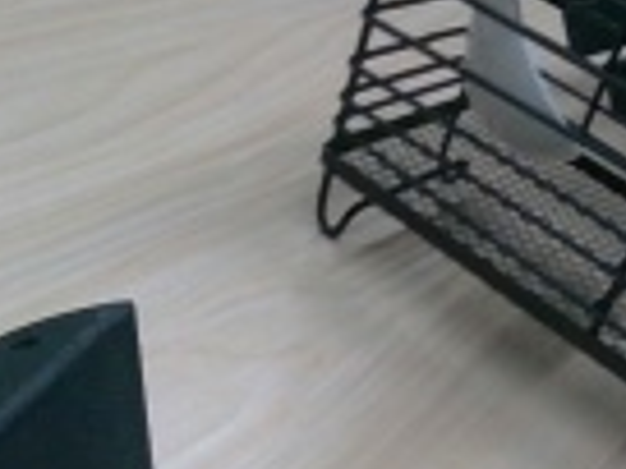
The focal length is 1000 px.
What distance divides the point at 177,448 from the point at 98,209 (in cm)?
9.2

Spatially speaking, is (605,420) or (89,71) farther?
(89,71)

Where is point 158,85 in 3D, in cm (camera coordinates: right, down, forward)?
(-5.1, -5.2, 36.7)

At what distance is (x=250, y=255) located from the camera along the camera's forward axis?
0.978 feet

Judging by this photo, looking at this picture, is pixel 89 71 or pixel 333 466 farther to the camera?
pixel 89 71

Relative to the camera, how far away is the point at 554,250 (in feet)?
1.046

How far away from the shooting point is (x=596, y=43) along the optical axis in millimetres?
413

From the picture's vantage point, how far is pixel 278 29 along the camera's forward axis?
0.425 m

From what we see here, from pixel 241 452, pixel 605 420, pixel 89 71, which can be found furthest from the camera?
pixel 89 71

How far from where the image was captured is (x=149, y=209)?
307 mm

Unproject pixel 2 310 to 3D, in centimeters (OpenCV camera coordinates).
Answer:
(-7.4, 1.9, 26.2)

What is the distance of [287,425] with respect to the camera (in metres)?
0.246

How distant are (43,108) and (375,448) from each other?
0.544 ft

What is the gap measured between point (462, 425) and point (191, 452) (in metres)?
0.069

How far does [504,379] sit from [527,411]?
1.3 cm

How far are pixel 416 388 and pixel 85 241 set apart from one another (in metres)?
0.100

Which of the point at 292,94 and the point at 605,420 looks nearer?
the point at 605,420

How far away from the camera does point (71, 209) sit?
300 millimetres

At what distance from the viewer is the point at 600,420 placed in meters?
0.265

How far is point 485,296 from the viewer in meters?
0.303

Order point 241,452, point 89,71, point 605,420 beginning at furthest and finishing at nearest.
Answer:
point 89,71 > point 605,420 > point 241,452

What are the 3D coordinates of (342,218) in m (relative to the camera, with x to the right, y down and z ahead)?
(0.010, -0.005, 0.309)

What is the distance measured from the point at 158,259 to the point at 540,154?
0.368ft
